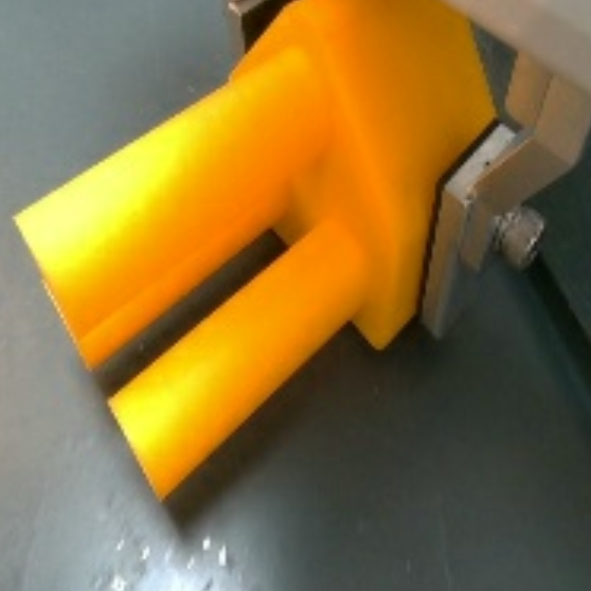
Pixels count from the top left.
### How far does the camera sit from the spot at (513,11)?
69 millimeters

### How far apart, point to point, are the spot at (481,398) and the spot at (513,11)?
87 millimeters

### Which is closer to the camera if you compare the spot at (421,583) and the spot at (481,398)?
the spot at (421,583)

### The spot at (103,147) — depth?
168 millimeters

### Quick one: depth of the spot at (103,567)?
113 millimeters

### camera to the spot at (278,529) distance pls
118 millimeters

